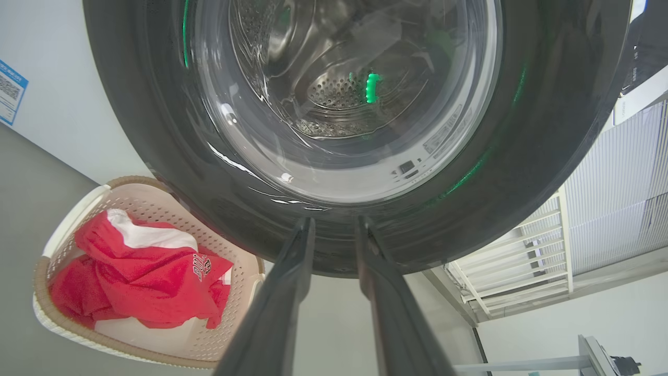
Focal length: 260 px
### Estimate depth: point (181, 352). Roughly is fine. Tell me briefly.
The depth of point (181, 352) is 42 cm.

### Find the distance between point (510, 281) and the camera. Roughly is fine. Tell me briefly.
In this image, the depth of point (510, 281) is roughly 202 cm.

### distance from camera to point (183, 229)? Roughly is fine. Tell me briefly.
Point (183, 229) is at a depth of 47 cm.

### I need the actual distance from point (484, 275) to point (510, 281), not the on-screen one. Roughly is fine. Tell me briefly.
In the real scene, point (484, 275) and point (510, 281) are separated by 25 cm, point to point.

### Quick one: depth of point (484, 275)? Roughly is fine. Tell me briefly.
The range from the camera to point (484, 275) is 199 cm.

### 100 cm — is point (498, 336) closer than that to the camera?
Nope

